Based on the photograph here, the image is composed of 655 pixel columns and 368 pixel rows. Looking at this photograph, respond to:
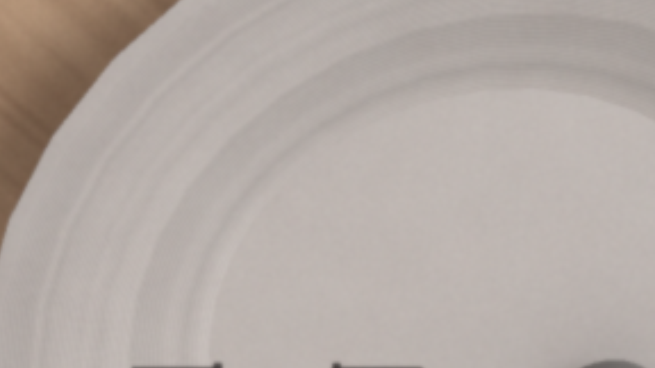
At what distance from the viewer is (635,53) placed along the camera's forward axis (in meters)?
0.209

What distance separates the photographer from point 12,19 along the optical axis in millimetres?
200

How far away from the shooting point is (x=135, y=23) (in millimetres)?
204

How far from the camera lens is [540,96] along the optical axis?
8.46 inches

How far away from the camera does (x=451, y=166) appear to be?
0.219 m

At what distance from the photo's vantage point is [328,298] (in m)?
0.228

